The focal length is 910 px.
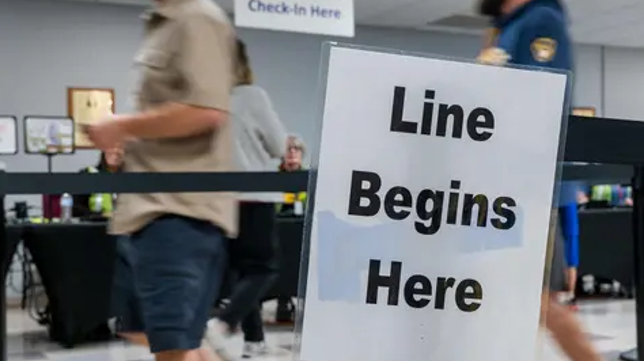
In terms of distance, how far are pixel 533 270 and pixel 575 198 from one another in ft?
8.59

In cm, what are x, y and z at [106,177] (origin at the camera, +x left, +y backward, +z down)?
(48, -208, -1)

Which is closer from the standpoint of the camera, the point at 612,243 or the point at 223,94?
the point at 223,94

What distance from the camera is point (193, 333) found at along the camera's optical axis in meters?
1.81

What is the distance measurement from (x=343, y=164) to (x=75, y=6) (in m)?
8.03

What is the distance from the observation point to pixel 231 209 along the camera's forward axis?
194 cm

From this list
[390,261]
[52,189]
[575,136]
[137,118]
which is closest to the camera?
[390,261]

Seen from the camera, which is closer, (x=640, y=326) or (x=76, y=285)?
(x=640, y=326)

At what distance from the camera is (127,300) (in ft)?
6.31

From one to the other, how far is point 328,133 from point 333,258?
92 mm

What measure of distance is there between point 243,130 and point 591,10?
5901mm

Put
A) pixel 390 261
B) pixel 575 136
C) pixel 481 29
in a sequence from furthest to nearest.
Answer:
pixel 481 29 > pixel 575 136 > pixel 390 261

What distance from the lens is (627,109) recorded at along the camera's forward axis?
1073cm

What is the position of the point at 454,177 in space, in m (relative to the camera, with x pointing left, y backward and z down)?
(-0.10, -0.68, 0.00)

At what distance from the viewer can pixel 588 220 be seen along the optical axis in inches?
229

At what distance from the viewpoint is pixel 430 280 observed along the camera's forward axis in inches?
26.7

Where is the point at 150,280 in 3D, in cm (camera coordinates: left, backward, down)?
(33, -179, 19)

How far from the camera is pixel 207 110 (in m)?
1.81

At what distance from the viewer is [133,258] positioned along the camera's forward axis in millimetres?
1845

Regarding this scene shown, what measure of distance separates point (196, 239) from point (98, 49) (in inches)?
271

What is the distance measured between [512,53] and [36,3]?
6704 millimetres

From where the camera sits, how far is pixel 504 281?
69 centimetres

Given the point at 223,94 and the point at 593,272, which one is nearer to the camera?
the point at 223,94
